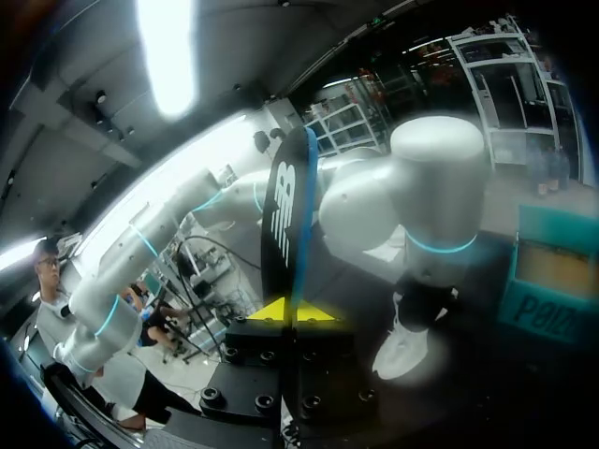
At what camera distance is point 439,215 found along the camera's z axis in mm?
141

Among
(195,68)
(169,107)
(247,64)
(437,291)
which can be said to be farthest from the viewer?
(247,64)

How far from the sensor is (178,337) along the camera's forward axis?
2.193 metres

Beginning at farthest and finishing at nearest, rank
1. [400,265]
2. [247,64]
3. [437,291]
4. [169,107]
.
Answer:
1. [247,64]
2. [169,107]
3. [400,265]
4. [437,291]

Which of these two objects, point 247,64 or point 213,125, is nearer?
point 247,64

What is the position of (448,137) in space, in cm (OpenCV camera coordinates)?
(12.1, -6.9, 10.6)

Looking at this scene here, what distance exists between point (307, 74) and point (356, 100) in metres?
1.763

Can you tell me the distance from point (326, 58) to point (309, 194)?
4.390 metres

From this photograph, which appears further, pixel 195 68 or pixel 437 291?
pixel 195 68

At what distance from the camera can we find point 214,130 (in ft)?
13.116

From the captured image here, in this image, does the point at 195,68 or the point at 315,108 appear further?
the point at 315,108

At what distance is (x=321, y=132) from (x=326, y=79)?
58.90 inches

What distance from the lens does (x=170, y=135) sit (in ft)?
11.880

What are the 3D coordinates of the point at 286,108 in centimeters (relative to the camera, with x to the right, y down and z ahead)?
(-17.6, -312.6, 464.8)

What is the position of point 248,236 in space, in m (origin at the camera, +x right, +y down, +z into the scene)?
(-0.407, 0.097, 1.761)

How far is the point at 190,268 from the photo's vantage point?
127.51 inches

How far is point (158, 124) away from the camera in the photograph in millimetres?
3103

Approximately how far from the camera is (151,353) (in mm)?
2113

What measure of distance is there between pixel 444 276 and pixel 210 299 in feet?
8.119

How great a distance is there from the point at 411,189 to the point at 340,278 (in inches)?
24.57

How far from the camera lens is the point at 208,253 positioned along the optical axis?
4.002 meters

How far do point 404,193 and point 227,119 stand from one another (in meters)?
4.990

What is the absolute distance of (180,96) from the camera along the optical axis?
1429mm
